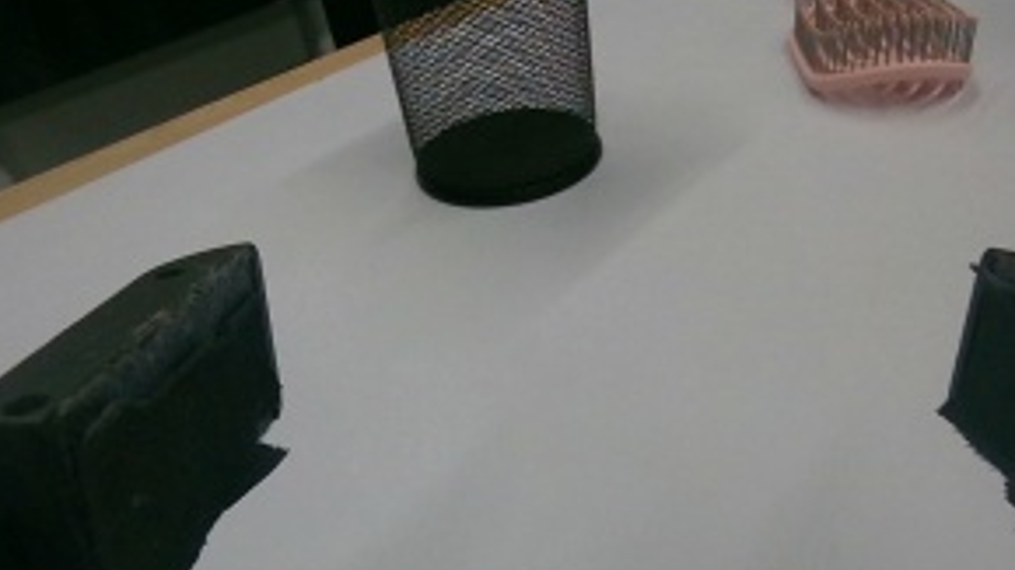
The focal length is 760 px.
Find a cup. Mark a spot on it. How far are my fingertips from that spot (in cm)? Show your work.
Where the fingertips would meet: at (630, 325), depth ~ 11.2 cm
Cup: at (488, 50), depth ~ 27.7 cm
Forward = object depth - fingertip depth = 27.7 - 11.2 = 16.5 cm
Right of the fingertips ~ -3.7 cm
Down from the fingertips ~ -9.7 cm
Total distance = sqrt(forward**2 + right**2 + down**2) = sqrt(16.5**2 + (-3.7)**2 + (-9.7)**2) = 19.5 cm
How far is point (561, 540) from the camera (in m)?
0.180
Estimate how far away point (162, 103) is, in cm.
164.0
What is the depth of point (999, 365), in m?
0.086
